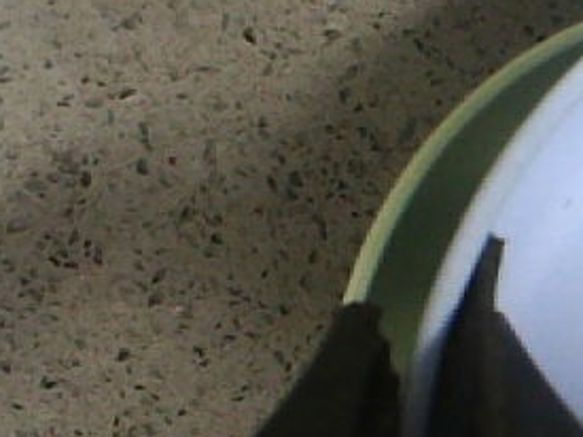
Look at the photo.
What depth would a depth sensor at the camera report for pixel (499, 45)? ~21.0 cm
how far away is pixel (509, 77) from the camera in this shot ~17.0 cm
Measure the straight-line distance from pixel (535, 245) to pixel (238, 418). ~7.5 cm
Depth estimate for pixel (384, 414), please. ~10.8 cm
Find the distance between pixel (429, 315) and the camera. ~11.9 cm
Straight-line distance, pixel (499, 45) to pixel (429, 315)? ~10.6 cm
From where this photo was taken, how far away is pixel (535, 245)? ~15.4 cm
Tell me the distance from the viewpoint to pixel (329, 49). ~20.9 cm
